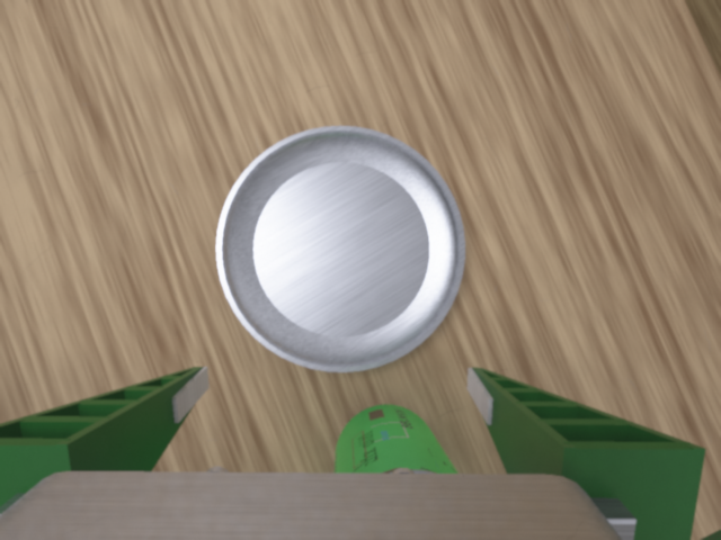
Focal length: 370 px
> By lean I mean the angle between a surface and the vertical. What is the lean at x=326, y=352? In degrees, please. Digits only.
65
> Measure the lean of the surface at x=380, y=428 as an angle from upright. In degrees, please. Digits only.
0
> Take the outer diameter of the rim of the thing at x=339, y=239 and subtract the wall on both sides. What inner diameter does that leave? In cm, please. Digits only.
17.1
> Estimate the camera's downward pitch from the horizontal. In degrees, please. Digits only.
85
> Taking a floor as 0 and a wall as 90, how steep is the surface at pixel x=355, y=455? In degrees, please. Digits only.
90
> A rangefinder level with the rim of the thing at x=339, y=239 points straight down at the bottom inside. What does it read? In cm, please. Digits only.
1.2
